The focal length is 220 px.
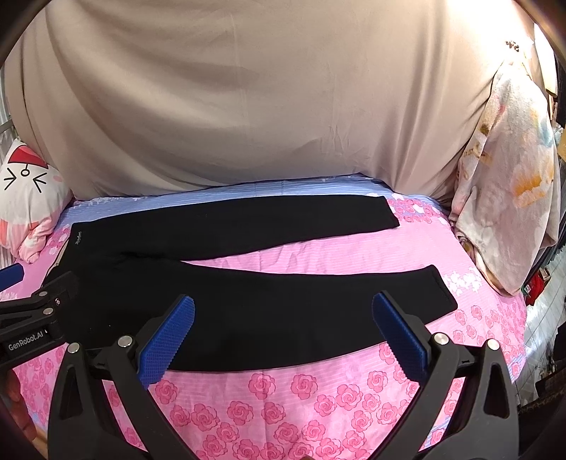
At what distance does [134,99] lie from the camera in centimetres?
29.0

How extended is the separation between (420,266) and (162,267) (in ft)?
1.653

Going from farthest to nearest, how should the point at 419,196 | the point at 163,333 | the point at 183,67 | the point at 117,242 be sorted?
the point at 419,196
the point at 117,242
the point at 183,67
the point at 163,333

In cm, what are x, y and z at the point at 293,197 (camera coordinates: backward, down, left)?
(-52.3, -7.8, -2.7)

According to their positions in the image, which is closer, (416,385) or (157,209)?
(416,385)

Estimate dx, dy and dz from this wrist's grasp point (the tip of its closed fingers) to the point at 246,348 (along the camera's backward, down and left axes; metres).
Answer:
(-0.135, 0.124, 0.050)

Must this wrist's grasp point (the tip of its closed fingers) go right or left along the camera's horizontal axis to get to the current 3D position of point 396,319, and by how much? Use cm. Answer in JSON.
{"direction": "right", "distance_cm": 5.0}

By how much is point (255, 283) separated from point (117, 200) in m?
0.533

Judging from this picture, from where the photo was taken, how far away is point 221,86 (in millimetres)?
318

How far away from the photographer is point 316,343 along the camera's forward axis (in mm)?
273

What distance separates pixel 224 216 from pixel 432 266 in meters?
0.450

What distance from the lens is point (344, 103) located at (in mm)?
372

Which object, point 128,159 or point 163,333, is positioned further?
point 128,159

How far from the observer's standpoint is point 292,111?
1.223ft

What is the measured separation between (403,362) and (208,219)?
0.445 meters

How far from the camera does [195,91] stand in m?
0.316

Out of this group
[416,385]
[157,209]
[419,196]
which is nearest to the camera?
[416,385]

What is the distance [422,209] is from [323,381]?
1.696 feet

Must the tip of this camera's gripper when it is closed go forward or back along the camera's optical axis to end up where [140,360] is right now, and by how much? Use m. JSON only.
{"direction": "back", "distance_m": 0.074}

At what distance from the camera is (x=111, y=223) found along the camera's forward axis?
424 mm

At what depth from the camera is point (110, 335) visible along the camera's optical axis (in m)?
0.239

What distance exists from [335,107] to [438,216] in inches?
16.60

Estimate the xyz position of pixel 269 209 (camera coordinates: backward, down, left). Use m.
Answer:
(-0.487, -0.047, 0.027)

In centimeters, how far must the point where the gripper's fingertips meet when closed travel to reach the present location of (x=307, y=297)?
21.8

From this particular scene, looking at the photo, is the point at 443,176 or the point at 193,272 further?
the point at 443,176

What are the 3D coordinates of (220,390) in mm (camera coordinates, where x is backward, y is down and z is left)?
(-216, 204, 78)

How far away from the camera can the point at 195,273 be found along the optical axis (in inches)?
13.90
